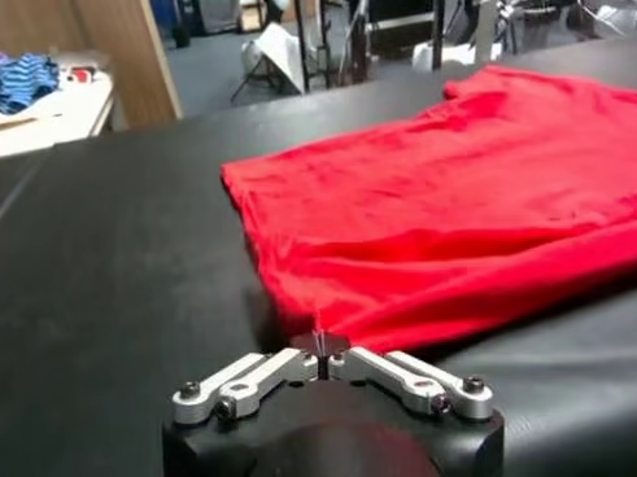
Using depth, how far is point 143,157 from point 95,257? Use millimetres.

roughly 208 mm

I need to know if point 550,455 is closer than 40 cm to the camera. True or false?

True

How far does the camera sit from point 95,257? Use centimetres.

Estimated at 35.9 cm.

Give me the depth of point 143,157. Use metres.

Close to 0.528 m.

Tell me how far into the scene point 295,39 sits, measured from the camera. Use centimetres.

It's about 337.8 cm away.

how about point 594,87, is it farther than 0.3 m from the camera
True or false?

True

